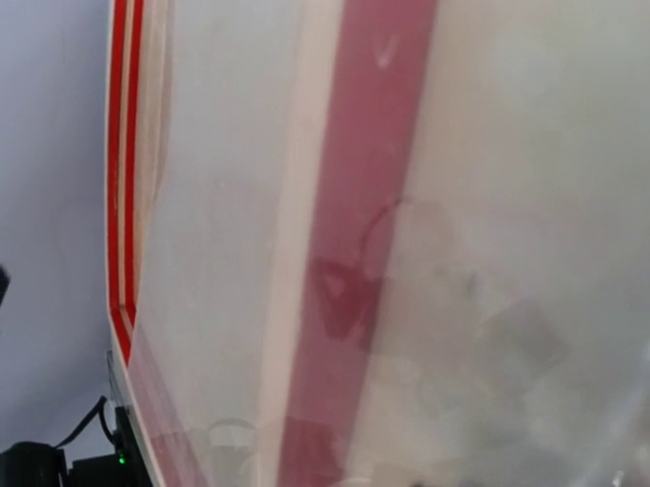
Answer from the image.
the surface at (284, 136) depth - 0.151 metres.
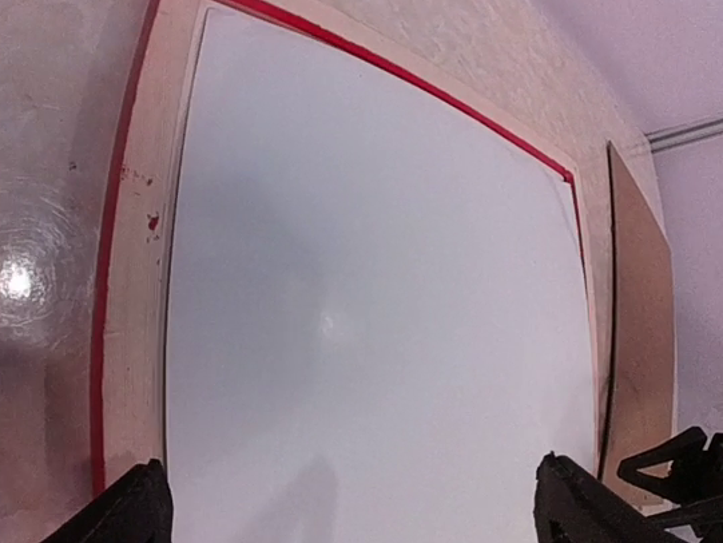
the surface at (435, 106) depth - 0.249 metres.
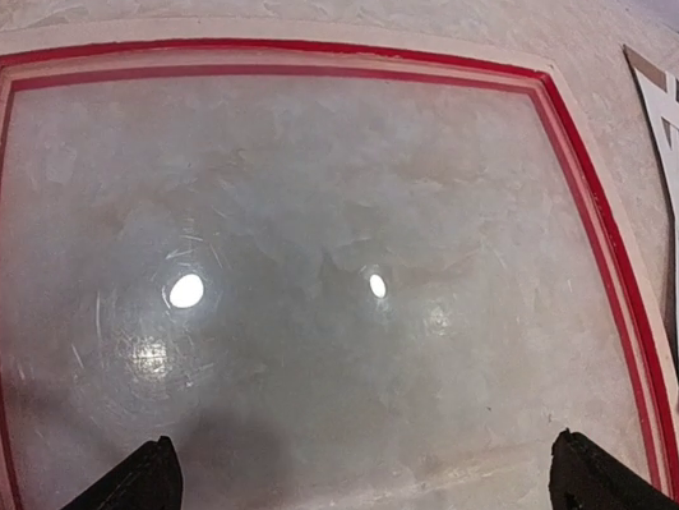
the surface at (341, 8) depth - 0.237 metres.
